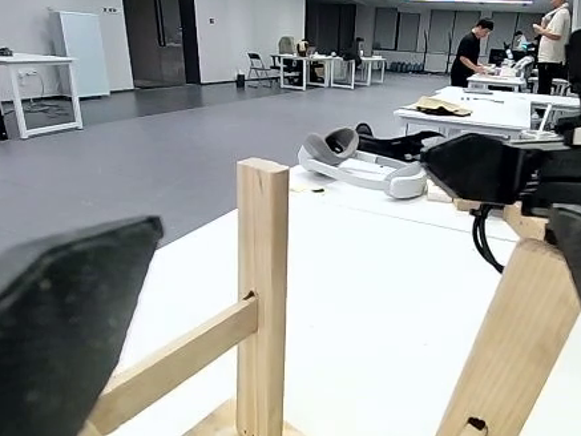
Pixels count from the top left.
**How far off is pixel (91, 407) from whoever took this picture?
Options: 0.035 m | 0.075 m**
0.075 m

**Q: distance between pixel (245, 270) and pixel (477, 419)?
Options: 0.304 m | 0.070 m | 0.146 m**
0.146 m

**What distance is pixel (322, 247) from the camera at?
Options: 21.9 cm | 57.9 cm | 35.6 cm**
57.9 cm

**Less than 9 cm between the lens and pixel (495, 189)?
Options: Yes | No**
No

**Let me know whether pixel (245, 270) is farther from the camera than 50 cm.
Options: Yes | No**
No

